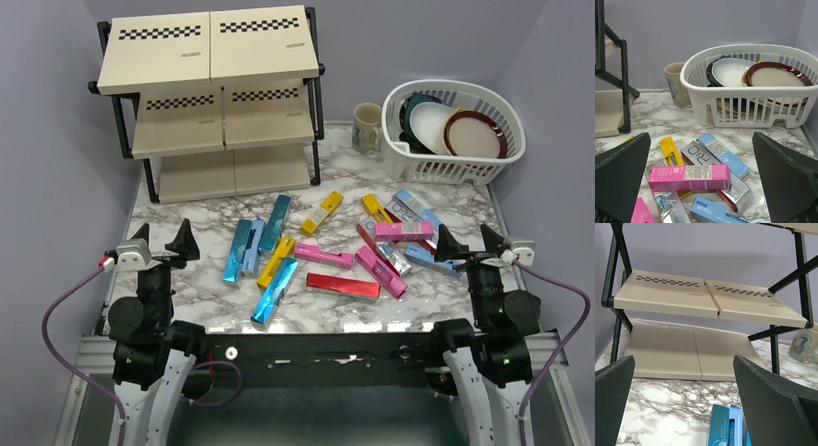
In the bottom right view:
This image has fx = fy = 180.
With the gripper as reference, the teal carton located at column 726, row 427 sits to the right.
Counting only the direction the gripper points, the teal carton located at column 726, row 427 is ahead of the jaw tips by 1.7 cm.
